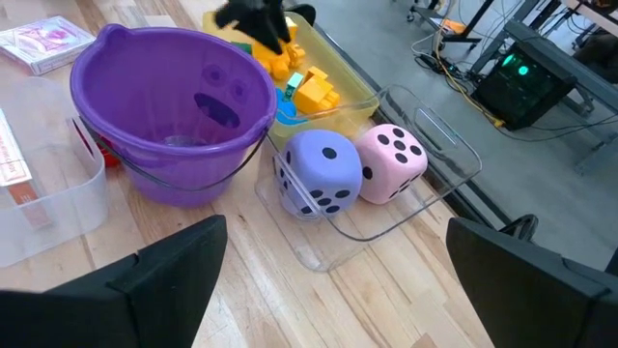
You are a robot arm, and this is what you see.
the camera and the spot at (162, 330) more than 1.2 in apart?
Yep
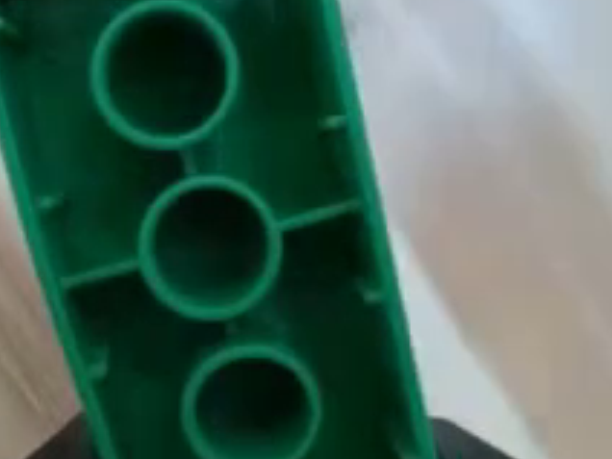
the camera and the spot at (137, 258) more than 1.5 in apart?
Yep
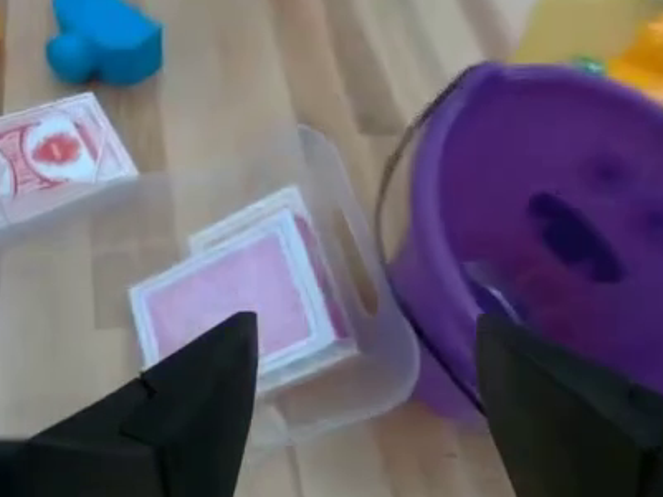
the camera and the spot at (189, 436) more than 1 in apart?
Yep
